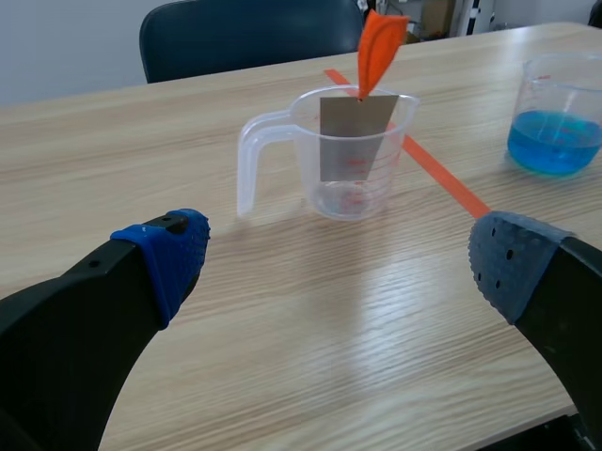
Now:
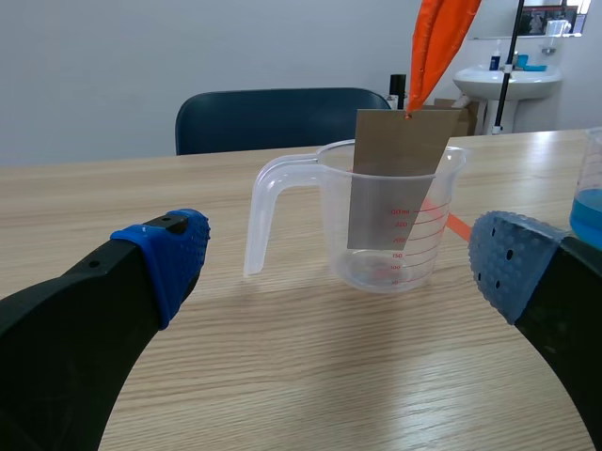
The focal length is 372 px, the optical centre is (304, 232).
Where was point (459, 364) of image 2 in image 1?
[403, 273]
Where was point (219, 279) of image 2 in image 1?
[217, 217]
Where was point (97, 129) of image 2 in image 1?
[51, 46]
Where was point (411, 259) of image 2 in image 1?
[370, 195]
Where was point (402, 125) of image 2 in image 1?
[356, 107]
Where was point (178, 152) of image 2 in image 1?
[148, 78]
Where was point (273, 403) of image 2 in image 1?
[273, 311]
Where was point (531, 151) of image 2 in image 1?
[497, 57]
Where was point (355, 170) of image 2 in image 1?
[321, 133]
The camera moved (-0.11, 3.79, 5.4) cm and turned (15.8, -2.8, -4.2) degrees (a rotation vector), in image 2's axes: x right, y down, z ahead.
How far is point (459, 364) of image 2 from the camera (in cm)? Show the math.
Same point in image 1: (403, 273)
Lens distortion: small
With the camera's turn undone = (403, 273) rotated by (-15.8, 2.8, 4.2) degrees = (424, 393)
Shift in x = 424 − 459 = -35 px
Pixels from centre = 424 − 304 = 120 px
Depth = (focal length × move right − pixels from centre × move ahead) ÷ shift = (372 × (-0.11) − 120 × 5.4) ÷ (-35) = (-40.92 − 648) ÷ (-35) = -688.92 ÷ (-35) = 19.7 cm
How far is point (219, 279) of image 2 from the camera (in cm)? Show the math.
Same point in image 1: (217, 217)
Lens distortion: small
With the camera's turn undone = (217, 217) rotated by (-15.8, 2.8, 4.2) degrees = (232, 315)
Shift in y = 315 − 279 = 36 px
Pixels from centre = 315 − 232 = 83 px
Depth = (focal length × move down − pixels from centre × move ahead) ÷ shift = (372 × 3.79 − 83 × 5.4) ÷ 36 = (1409.88 − 448.2) ÷ 36 = 961.68 ÷ 36 = 26.7 cm
